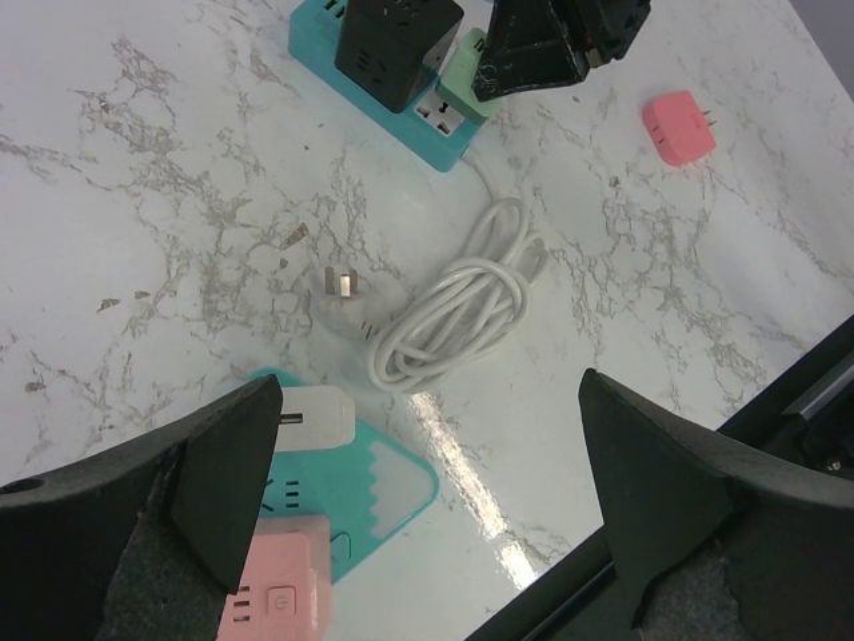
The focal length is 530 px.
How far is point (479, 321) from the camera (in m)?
0.37
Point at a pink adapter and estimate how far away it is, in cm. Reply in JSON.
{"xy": [677, 126], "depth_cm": 47.8}
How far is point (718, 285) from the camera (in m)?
0.47
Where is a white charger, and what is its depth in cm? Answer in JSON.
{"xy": [318, 414], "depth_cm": 26.2}
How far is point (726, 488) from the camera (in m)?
0.07
